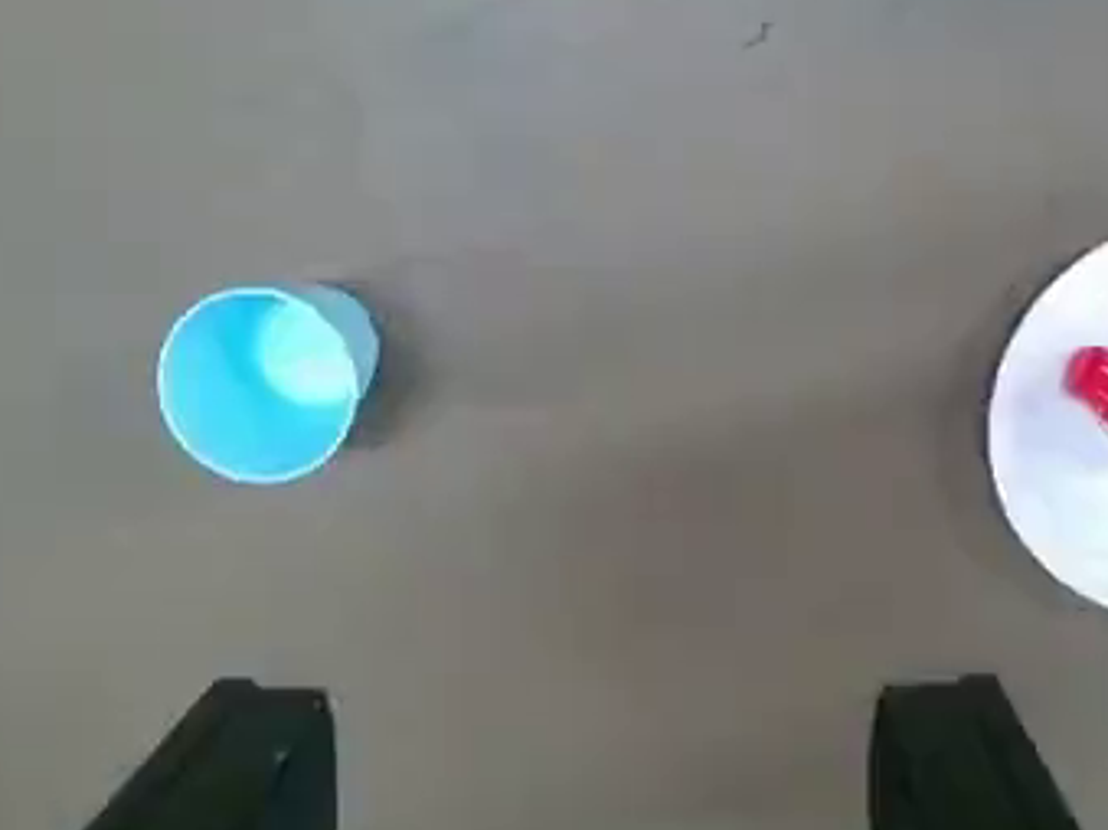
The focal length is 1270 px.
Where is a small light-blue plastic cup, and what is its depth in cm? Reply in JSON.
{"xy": [266, 374], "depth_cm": 55.9}
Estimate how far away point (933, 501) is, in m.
0.58
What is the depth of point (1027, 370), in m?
0.56
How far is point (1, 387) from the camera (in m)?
0.56
